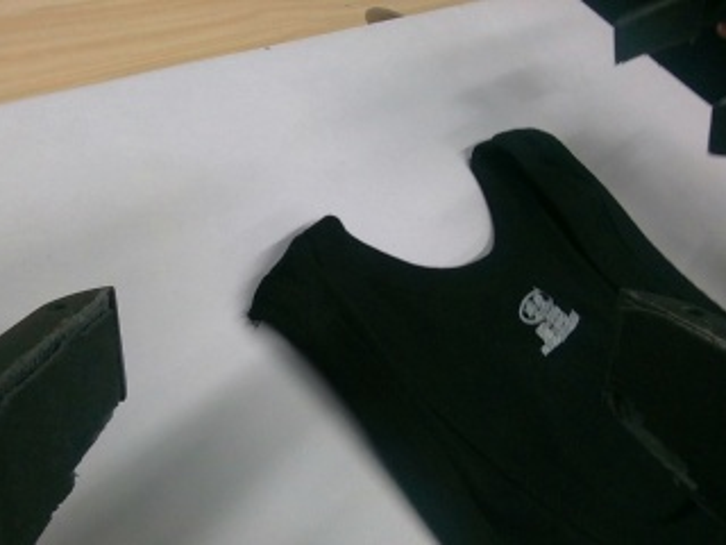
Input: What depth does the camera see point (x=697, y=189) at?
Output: I'd say 367 millimetres.
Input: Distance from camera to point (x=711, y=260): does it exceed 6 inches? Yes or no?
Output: yes
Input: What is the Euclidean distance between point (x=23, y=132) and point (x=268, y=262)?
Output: That's roughly 98 millimetres.
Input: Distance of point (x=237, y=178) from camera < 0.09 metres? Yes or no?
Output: no
